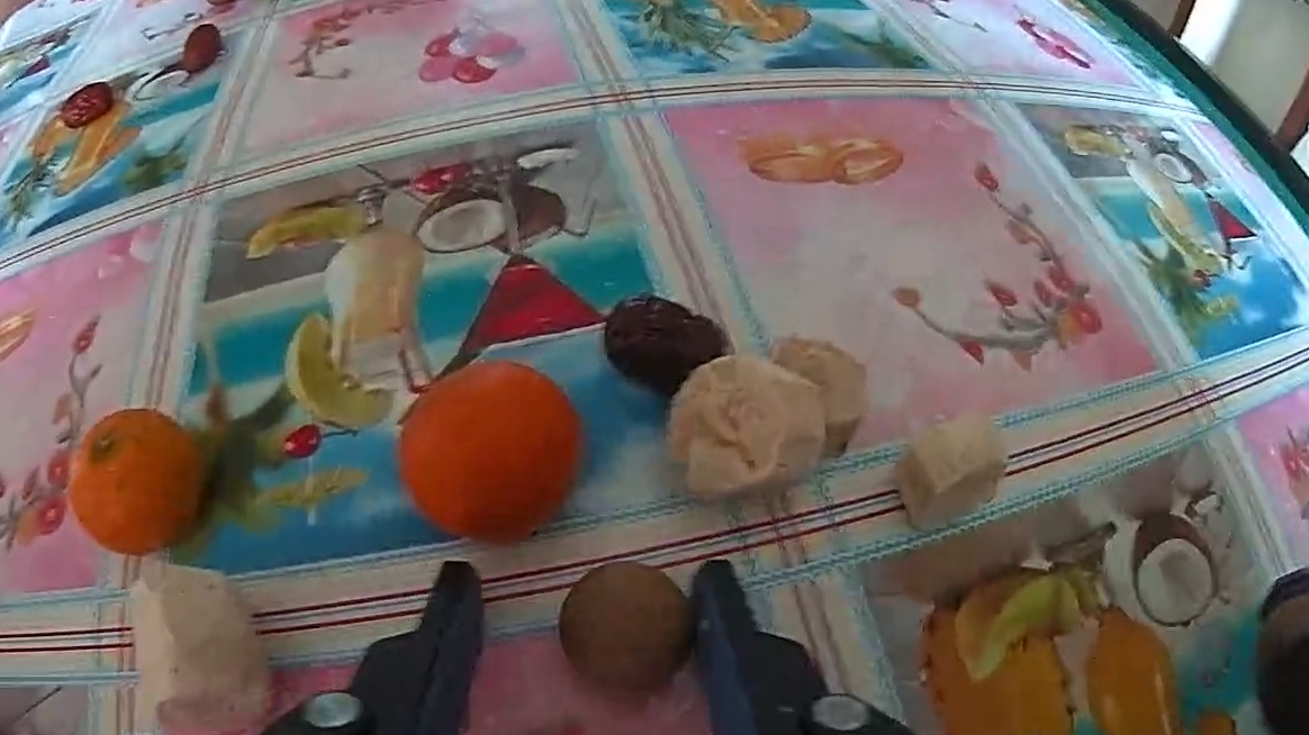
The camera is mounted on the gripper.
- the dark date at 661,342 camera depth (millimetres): 140
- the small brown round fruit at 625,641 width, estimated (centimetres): 2.3
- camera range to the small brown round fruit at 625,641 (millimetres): 106
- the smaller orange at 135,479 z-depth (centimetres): 11.8
